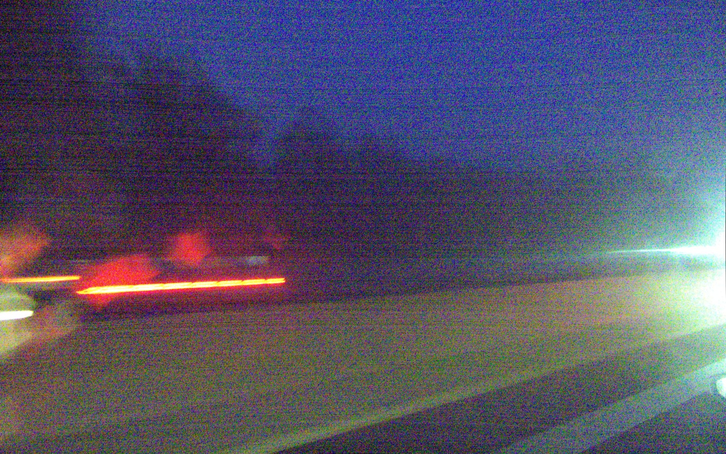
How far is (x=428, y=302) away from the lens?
3.55 m

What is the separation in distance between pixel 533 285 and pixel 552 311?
430 mm

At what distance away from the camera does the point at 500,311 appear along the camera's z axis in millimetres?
4017

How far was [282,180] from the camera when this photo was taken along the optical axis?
60.8 metres

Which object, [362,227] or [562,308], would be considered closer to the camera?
[562,308]

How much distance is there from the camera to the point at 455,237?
47.5 m

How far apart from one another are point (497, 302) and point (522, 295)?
17.5 inches

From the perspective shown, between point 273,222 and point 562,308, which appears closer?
point 562,308

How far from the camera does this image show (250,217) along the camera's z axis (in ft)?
112

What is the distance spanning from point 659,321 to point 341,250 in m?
32.0

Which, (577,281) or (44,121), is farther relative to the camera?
(44,121)

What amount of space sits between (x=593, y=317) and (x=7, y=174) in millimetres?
46650

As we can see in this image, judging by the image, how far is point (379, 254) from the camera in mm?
38162

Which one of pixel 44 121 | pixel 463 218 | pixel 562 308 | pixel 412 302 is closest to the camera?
pixel 412 302

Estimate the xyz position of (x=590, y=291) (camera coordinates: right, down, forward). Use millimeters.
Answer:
(3013, 793, 4986)

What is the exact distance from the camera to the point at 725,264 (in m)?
7.79

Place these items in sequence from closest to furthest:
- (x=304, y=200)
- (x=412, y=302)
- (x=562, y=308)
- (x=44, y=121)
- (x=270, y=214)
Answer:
(x=412, y=302) → (x=562, y=308) → (x=44, y=121) → (x=270, y=214) → (x=304, y=200)

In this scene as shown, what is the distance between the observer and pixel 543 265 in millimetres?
7084

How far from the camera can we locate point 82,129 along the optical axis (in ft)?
54.2

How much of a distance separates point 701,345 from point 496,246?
45.7 meters

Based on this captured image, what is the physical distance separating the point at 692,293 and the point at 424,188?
57.0 metres

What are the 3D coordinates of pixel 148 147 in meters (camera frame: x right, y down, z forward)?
(-22.77, -8.24, 38.92)

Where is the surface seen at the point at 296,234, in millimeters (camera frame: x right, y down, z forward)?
(-6792, 433, 36326)
